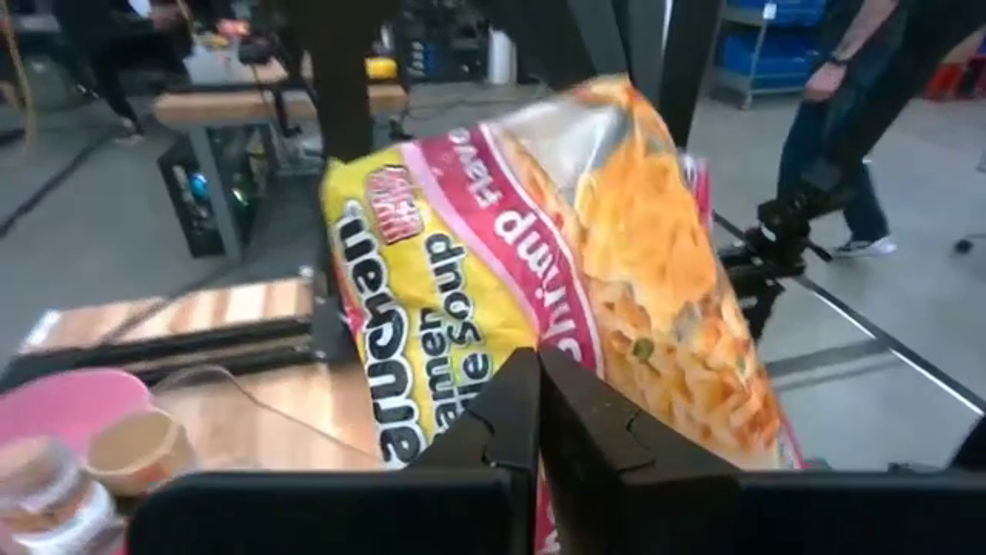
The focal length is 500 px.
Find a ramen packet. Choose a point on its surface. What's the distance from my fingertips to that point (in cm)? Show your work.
Where the fingertips would meet: pixel (542, 369), depth ≈ 11.0 cm
Ramen packet: pixel (518, 224), depth ≈ 11.5 cm
Ahead = object depth - fingertip depth = 11.5 - 11.0 = 0.5 cm
Right of the fingertips ≈ -0.5 cm
Down from the fingertips ≈ -3.2 cm
Total distance = √(ahead² + right² + down²) = √(0.5² + (-0.5)² + (-3.2)²) = 3.3 cm
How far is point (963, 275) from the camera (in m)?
2.330
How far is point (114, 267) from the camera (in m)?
2.368
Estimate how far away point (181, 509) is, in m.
0.035
